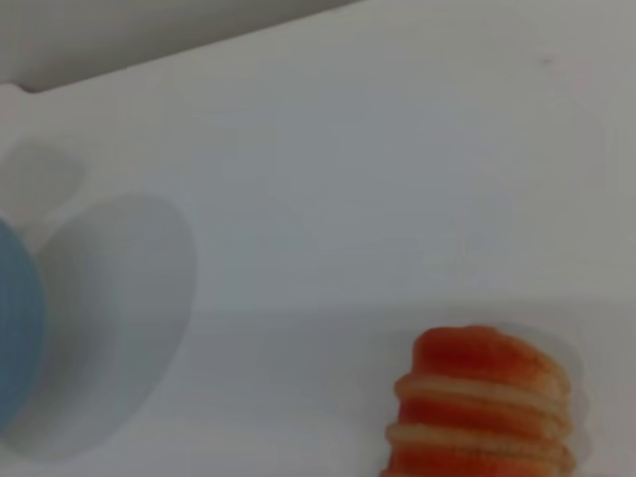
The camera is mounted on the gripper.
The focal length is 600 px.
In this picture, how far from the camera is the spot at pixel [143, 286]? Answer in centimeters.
34.1 centimeters
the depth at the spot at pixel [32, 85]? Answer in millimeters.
524 millimeters
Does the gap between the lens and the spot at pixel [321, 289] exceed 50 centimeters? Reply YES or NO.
NO
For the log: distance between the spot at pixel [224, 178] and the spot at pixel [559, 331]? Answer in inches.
8.1 inches
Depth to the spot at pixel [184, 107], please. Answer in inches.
15.8 inches
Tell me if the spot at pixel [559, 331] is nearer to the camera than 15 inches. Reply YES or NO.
YES
